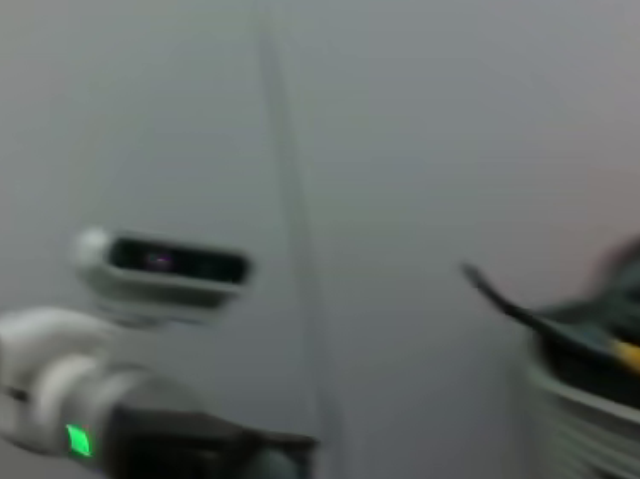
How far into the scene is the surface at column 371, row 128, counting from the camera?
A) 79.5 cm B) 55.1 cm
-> A
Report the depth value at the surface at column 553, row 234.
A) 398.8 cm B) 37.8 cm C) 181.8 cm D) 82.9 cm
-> D
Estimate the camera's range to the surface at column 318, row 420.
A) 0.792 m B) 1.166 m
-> A
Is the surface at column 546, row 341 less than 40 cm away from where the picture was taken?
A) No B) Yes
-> A
